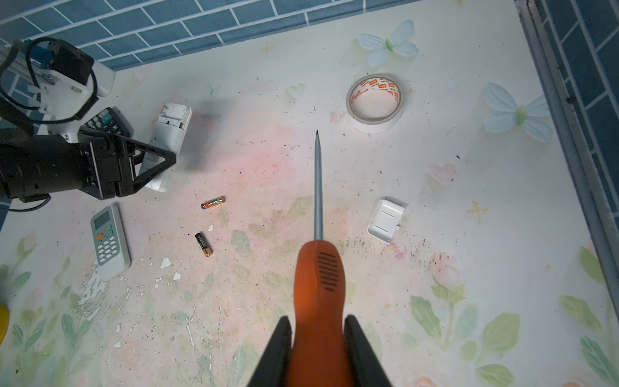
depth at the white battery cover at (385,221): 33 cm.
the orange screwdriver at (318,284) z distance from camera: 8 cm.
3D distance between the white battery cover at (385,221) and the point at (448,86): 24 cm.
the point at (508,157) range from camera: 31 cm.
